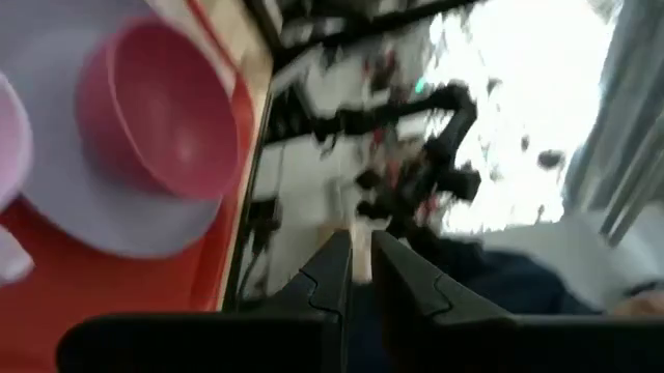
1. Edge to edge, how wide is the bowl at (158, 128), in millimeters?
approximately 141 mm
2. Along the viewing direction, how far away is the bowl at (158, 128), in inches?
approximately 12.9 in
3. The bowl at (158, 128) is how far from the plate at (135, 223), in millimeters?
approximately 95 mm
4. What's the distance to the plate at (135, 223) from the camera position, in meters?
approximately 0.299 m
